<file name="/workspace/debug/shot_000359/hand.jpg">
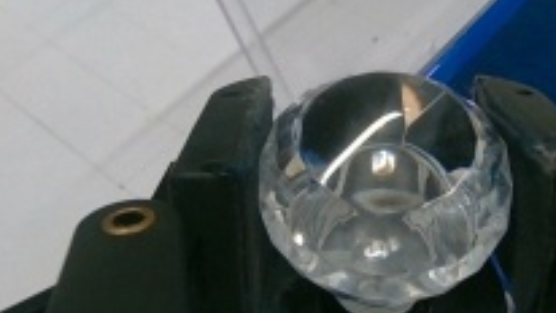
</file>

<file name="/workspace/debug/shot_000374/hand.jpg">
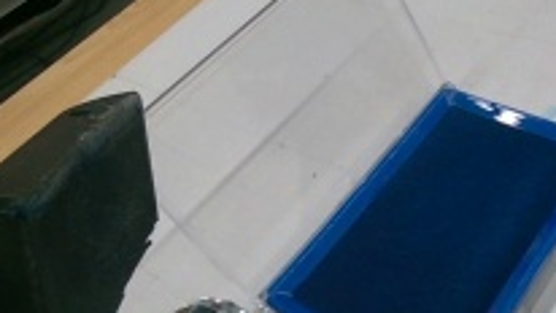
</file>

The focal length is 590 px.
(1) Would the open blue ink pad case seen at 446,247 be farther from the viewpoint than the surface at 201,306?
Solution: yes
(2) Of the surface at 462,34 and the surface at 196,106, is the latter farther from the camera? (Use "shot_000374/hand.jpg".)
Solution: no
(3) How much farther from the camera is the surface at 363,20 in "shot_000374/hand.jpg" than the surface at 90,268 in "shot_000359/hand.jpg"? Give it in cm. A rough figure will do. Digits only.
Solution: 19
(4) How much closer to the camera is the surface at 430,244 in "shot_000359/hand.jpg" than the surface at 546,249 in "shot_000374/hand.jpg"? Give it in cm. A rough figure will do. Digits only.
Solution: 12
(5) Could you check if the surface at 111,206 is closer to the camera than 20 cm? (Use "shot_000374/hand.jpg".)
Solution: yes
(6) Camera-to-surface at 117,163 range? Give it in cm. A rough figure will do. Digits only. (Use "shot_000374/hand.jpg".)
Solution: 9
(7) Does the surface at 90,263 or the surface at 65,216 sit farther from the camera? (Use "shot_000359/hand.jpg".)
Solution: surface at 65,216
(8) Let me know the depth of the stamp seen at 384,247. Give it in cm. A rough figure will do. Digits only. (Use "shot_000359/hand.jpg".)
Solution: 8
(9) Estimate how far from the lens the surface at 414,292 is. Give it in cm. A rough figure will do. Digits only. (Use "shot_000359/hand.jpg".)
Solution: 8
